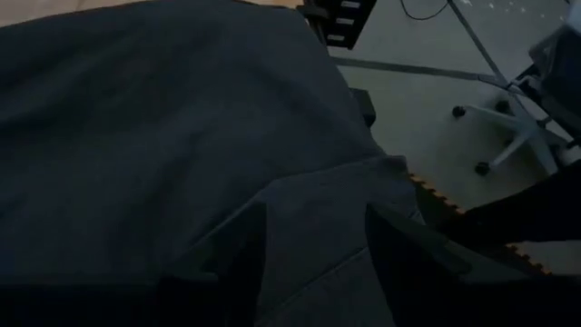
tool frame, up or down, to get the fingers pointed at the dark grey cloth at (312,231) down
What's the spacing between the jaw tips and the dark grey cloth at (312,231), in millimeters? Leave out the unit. 48
